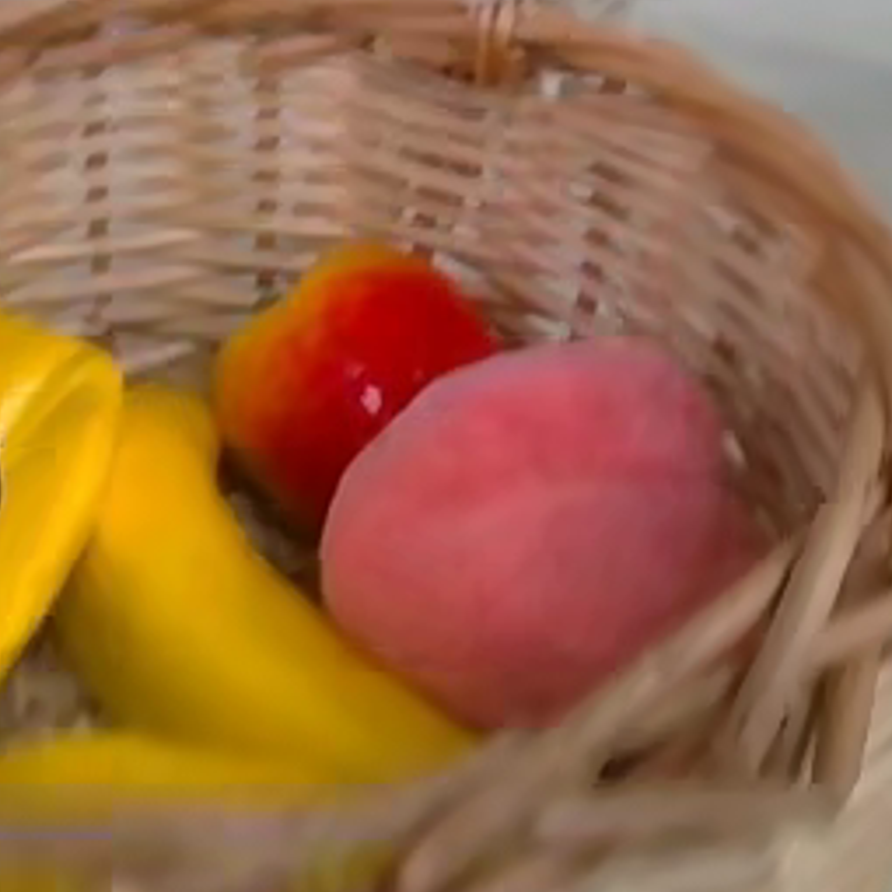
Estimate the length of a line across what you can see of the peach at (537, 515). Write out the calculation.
True size ≈ 6.3 cm
Edge pixels: (364, 645), (704, 392)
Size in the image = √((704 − 364)² + (645 − 392)²) = 424 px
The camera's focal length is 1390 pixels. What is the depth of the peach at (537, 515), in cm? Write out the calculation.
Depth = focal length × true size / size in the image = 1390 × 6.3 / 424 = 20.7 cm
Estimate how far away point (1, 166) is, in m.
0.264
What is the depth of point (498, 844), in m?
0.115
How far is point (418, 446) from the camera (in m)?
0.207
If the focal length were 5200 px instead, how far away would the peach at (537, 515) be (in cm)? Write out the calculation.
Depth = focal length × true size / size in the image = 5200 × 6.3 / 424 = 77.3 cm
